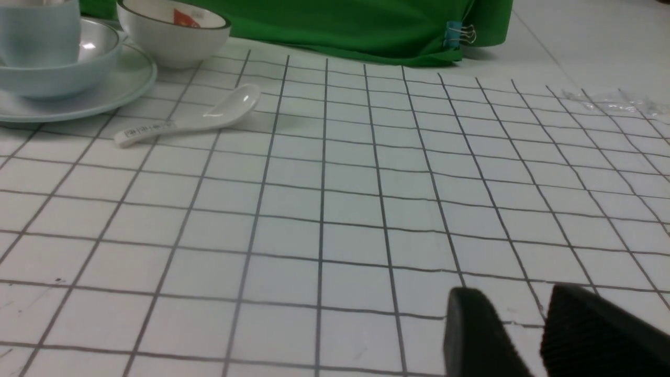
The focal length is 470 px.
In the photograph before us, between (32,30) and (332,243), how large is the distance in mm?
303

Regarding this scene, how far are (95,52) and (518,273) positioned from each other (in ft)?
1.447

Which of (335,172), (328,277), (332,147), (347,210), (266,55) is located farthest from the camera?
(266,55)

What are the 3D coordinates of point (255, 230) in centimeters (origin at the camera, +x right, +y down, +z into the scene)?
(-6.4, 2.4, 33.6)

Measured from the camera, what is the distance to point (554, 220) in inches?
15.43

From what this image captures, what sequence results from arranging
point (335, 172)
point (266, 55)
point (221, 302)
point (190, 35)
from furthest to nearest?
1. point (266, 55)
2. point (190, 35)
3. point (335, 172)
4. point (221, 302)

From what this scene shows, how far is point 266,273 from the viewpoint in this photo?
0.306 metres

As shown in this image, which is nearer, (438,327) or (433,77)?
(438,327)

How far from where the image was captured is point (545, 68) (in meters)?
0.675

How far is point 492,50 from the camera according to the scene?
71.4 centimetres

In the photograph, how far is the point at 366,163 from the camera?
1.392 ft

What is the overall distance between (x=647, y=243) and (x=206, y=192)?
0.351 meters

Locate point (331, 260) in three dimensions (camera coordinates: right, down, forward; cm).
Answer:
(-0.9, 4.3, 32.3)

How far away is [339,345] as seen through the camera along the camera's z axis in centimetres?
27.0

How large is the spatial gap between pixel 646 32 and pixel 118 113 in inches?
36.87

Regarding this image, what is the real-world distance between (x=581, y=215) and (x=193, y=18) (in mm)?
463

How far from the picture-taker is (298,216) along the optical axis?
0.355 meters

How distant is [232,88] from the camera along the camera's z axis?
0.507 metres

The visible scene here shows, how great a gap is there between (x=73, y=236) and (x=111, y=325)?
82 mm

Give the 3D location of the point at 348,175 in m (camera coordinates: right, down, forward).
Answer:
(0.003, -0.019, 0.405)

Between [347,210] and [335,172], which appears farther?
[335,172]

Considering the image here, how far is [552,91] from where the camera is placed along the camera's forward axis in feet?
2.009

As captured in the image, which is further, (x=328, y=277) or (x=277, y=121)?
(x=277, y=121)
